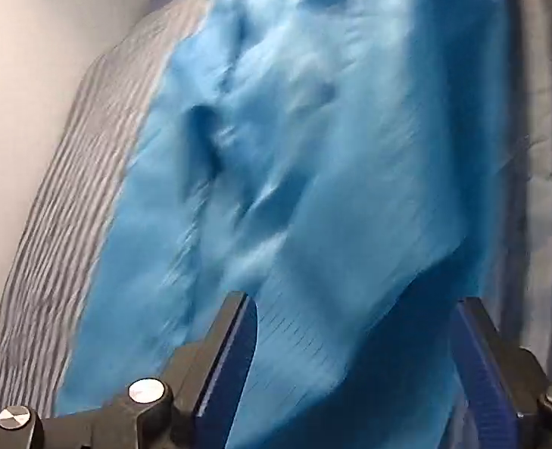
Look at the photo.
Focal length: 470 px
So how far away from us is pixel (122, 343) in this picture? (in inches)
12 inches

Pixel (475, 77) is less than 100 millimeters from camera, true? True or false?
false

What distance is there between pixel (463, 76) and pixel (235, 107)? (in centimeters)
15 centimeters

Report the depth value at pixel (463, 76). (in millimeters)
191 millimeters

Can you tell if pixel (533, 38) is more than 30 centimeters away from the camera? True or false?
false

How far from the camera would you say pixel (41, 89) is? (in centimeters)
66 centimeters

